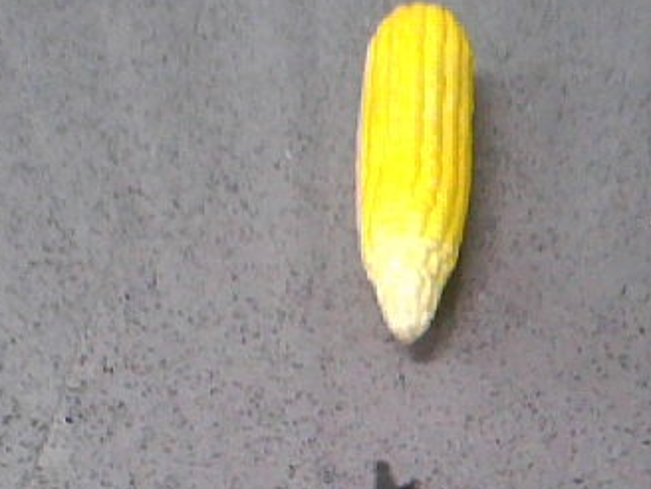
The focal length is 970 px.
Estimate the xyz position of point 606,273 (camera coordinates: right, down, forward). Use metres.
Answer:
(0.115, 0.012, 0.395)

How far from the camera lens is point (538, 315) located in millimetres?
380

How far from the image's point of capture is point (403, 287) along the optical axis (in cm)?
35.2

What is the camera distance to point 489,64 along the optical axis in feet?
1.639

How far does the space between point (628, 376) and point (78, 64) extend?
0.312 meters

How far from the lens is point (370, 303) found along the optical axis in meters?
0.387

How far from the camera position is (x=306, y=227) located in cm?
41.9

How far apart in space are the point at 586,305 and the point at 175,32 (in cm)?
26.7

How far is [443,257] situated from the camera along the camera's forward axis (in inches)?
14.25

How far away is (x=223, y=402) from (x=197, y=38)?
0.236m

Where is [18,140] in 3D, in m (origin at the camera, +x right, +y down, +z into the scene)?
(-0.142, -0.048, 0.464)

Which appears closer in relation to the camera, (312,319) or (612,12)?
(312,319)

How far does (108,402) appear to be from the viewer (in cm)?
35.7

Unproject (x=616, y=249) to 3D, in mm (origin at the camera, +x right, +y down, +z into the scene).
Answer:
(121, 2, 404)

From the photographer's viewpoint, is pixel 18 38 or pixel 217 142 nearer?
pixel 217 142

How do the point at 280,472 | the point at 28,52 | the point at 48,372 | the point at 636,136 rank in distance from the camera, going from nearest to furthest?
the point at 280,472, the point at 48,372, the point at 636,136, the point at 28,52

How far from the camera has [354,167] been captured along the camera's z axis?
44.6 cm

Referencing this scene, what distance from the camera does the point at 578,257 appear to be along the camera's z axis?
0.402 metres

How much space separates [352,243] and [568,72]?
162 millimetres

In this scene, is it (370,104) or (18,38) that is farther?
(18,38)

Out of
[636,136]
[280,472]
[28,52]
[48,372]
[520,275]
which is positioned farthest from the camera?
[28,52]

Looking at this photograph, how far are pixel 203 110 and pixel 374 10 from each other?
0.396ft
